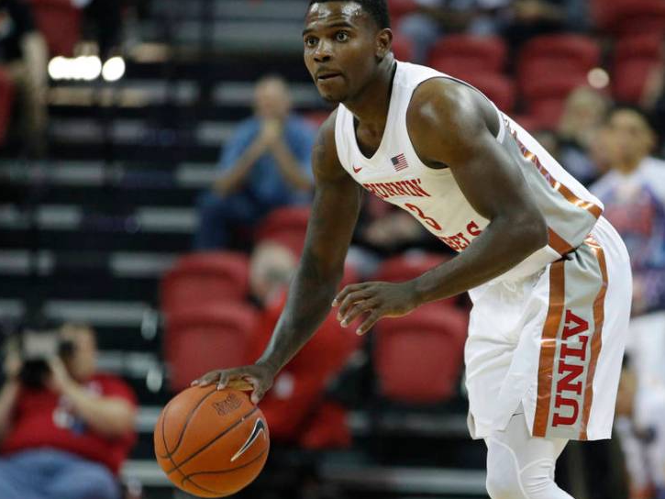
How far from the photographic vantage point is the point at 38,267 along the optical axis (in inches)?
666

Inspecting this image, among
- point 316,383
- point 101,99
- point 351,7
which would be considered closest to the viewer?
point 351,7

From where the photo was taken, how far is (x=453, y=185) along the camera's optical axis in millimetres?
6917

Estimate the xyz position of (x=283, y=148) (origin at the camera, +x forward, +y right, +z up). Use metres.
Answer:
(16.48, -0.32, 0.67)

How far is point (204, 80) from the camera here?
2044cm

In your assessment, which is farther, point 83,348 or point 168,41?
point 168,41

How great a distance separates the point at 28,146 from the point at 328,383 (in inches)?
198

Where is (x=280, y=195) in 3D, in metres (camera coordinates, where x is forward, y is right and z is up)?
(16.65, -0.35, 0.36)

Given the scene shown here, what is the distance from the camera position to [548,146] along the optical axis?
50.4 feet

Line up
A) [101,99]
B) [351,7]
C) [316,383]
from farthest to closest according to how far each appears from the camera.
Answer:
[101,99] → [316,383] → [351,7]

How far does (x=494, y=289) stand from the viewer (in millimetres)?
7336

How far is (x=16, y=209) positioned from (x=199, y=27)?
12.8 ft

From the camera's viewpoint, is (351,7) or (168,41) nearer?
(351,7)

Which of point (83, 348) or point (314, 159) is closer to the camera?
point (314, 159)

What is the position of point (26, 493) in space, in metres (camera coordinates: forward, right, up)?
(13.42, -1.64, -1.31)

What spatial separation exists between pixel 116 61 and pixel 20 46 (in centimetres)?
76

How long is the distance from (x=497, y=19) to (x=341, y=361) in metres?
7.53

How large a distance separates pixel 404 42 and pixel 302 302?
38.6 feet

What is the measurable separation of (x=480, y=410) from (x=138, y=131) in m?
13.2

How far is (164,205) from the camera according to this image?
18.7 m

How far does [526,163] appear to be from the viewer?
7132 millimetres

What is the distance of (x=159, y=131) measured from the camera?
19.0 m

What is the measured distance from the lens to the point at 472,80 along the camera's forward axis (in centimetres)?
1821
